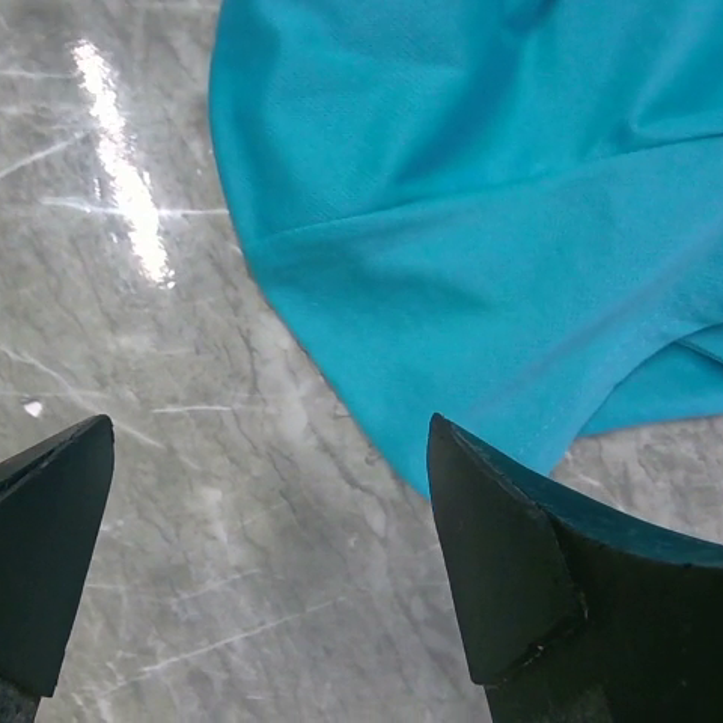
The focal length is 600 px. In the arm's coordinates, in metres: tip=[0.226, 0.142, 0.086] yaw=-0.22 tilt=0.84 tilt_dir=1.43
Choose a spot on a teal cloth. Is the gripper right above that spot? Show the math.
Teal cloth: pixel (472, 196)
Spot straight below the gripper: (292, 399)
Gap right in the picture ≈ 0.061 m
Gap up in the picture ≈ 0.070 m
Picture right, in the arm's axes = (cos(yaw), sin(yaw)) = (cos(-0.22), sin(-0.22)) = (0.976, -0.218)
Picture up, in the arm's axes = (-sin(yaw), cos(yaw)) = (0.218, 0.976)
Move = gap right * picture right + gap up * picture up = 0.061 * (0.976, -0.218) + 0.070 * (0.218, 0.976) = (0.075, 0.055) m
New position = tip + move = (0.226, 0.142) + (0.075, 0.055) = (0.301, 0.197) m
Distance to move = sqrt(0.075^2 + 0.055^2) = 0.093 m
Lined up (within 0.02 m)? 0.093 >= 0.02, so no
